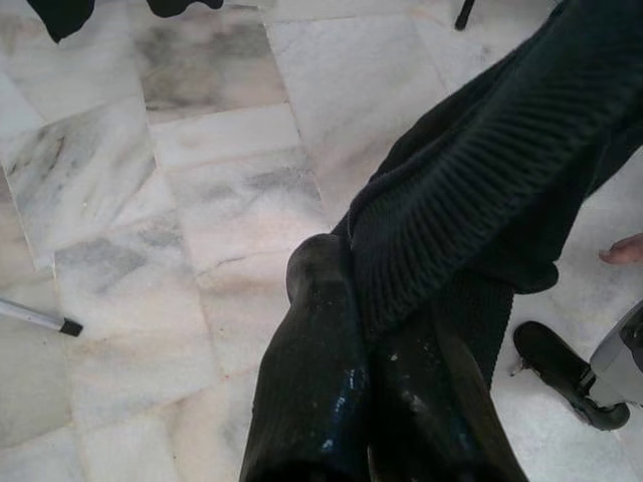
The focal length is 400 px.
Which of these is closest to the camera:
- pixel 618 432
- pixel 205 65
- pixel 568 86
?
pixel 568 86

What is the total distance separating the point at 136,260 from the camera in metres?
0.759

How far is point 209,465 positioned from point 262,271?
1.094 feet

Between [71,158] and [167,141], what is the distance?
0.208 metres

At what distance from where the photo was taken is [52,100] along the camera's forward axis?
2.916ft

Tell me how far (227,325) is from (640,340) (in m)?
0.577

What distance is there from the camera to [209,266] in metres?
0.745

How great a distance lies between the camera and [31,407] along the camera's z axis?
690mm

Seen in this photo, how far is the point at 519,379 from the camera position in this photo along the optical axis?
0.639 metres

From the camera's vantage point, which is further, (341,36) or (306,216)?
(341,36)

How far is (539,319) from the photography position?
25.85 inches

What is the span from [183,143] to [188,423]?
0.539m

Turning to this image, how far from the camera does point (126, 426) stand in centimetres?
67.3

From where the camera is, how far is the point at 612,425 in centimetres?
58.8

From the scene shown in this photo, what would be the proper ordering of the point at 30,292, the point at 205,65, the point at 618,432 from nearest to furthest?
the point at 618,432, the point at 30,292, the point at 205,65

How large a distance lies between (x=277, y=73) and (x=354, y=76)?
0.543 feet

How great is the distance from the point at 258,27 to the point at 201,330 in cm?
68.4

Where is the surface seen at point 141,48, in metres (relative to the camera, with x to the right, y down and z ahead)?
(-0.411, -0.450, 0.915)

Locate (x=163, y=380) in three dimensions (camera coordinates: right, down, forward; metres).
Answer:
(-0.270, 0.235, 0.690)

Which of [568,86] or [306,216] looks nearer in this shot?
[568,86]

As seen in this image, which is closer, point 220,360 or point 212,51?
point 220,360

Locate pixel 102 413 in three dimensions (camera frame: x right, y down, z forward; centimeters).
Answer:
(-37.0, 28.9, 68.1)

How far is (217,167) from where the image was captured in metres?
0.806
